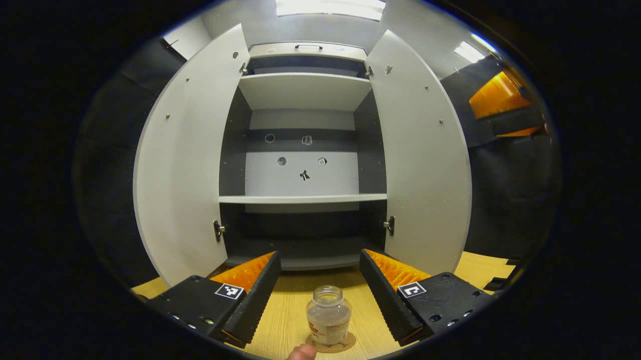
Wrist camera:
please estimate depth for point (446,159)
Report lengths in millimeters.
213
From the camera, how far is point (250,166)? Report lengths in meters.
0.611
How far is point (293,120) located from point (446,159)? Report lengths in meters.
0.598
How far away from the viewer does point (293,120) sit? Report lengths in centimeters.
63.6
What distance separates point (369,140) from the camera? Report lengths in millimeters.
545
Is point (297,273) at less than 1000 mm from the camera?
Yes
